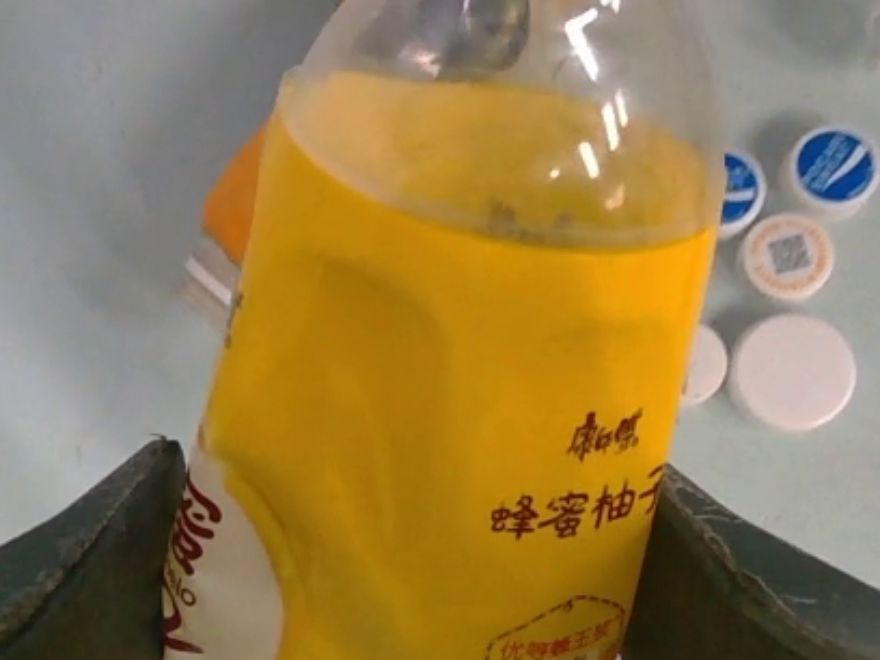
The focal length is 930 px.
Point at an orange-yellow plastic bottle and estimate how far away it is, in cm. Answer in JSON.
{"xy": [471, 328], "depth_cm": 8.9}
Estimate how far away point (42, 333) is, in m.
0.37
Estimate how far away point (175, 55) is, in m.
0.37
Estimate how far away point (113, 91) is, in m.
0.37
